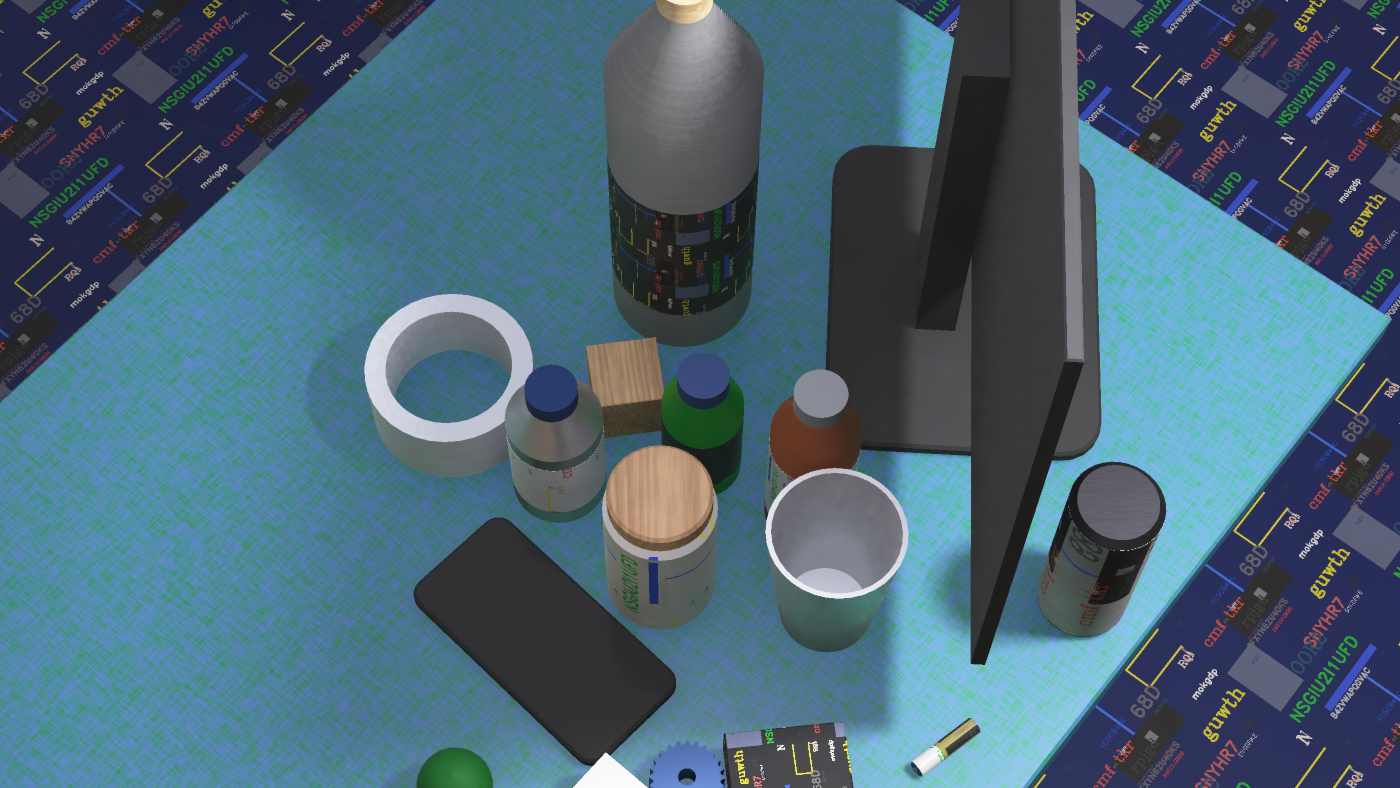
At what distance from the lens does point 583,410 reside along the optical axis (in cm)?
132.3

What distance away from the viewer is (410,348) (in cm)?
142.8

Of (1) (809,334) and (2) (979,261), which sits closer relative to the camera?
(2) (979,261)

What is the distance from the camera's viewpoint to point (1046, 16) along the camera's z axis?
1086 millimetres

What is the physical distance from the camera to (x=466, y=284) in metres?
1.48

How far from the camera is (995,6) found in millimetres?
1235

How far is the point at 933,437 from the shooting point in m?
1.42

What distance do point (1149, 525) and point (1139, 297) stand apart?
0.26m

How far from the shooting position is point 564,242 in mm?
1491

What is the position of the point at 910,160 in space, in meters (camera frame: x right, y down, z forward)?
(0.137, -0.152, 1.511)

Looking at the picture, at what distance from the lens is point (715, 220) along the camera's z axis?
1.33 m

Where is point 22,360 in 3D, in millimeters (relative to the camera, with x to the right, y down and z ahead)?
(-694, -34, 2380)

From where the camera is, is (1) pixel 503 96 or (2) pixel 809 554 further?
(1) pixel 503 96

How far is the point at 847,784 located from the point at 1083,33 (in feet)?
4.82

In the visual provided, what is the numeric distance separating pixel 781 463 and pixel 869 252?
22.0 cm

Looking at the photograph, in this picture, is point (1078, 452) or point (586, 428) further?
point (1078, 452)

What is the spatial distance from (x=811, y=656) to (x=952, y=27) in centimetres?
136.7
